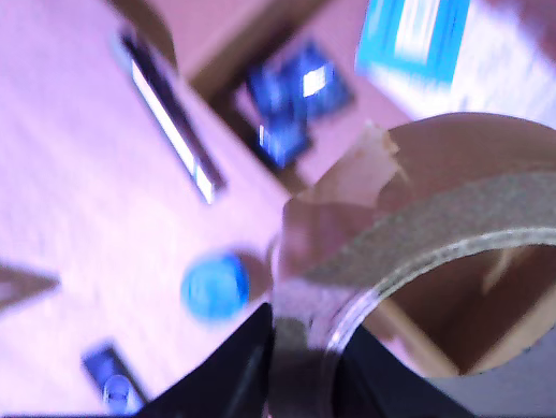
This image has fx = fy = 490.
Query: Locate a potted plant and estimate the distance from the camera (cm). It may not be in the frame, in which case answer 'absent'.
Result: absent
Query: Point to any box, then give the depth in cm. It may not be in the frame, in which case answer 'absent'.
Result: [265, 20], 27 centimeters
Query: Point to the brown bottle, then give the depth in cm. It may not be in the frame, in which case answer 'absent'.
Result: absent
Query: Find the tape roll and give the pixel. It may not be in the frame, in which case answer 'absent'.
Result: [447, 247]
